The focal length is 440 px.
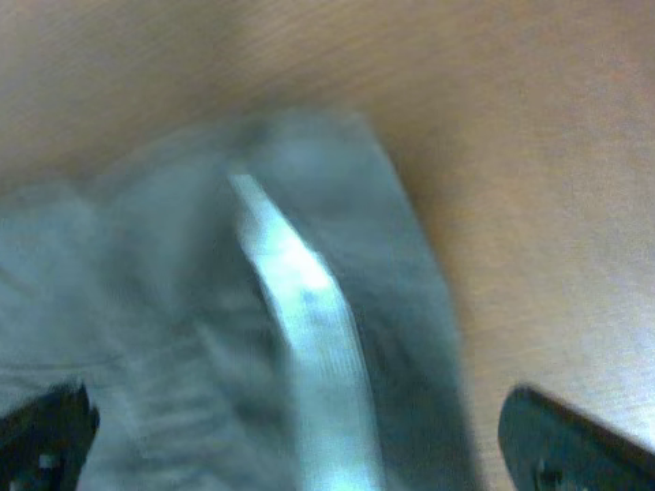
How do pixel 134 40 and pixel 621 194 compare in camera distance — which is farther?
pixel 134 40

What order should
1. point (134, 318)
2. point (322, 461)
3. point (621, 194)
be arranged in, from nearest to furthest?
point (621, 194) → point (322, 461) → point (134, 318)

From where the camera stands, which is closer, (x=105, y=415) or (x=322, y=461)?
(x=322, y=461)

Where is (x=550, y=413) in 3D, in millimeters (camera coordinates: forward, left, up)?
(81, -39, -30)

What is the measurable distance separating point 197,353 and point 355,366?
0.06m

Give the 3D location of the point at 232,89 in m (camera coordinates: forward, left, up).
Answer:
(0.151, 0.033, 0.054)

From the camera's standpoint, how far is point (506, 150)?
0.422 ft

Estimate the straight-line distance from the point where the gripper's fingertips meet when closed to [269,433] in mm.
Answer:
67

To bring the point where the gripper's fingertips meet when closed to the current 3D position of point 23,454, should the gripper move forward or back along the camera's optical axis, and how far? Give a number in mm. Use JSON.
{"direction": "back", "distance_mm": 27}

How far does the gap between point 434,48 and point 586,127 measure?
0.05m

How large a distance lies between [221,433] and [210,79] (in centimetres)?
12.7

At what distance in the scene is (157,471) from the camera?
169 millimetres

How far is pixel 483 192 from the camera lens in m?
0.13

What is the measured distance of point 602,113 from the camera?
12.2cm

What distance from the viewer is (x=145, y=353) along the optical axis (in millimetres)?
167

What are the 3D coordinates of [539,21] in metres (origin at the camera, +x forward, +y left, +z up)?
(0.125, -0.058, 0.062)

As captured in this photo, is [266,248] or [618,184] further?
[266,248]

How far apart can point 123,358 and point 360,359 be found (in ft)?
0.32

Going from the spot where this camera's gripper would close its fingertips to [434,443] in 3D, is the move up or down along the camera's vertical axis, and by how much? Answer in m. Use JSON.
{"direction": "down", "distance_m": 0.027}

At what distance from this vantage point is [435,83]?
13.3 centimetres

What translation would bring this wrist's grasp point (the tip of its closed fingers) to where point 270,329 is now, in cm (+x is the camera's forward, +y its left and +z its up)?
(5.5, 1.3, 0.6)

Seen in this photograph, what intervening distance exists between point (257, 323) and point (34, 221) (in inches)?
4.34

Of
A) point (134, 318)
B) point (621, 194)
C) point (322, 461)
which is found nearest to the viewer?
point (621, 194)

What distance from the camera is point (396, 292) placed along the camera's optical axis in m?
0.14

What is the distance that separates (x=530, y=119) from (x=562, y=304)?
52 mm

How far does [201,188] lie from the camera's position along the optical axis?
0.510 feet

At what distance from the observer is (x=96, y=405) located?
0.17 metres
